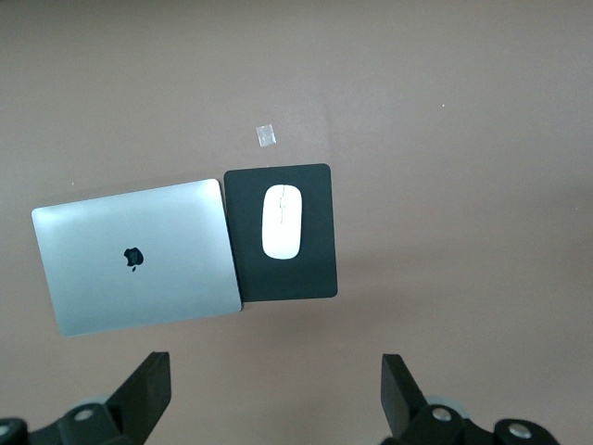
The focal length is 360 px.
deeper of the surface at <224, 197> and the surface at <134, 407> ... surface at <224, 197>
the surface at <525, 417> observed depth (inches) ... 22.6
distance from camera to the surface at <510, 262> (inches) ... 21.5
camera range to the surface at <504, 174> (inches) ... 21.0
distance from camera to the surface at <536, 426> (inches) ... 3.7
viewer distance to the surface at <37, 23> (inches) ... 21.0
